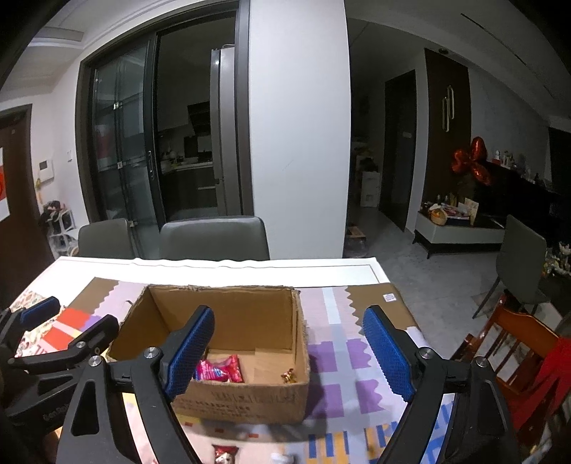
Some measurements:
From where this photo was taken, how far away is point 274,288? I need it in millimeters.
297 millimeters
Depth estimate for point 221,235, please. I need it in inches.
26.6 inches
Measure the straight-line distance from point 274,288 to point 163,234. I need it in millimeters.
556 millimeters
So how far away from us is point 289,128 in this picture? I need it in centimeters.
114.5 centimeters
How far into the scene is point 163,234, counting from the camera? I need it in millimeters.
665 millimeters
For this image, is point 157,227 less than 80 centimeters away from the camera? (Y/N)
N
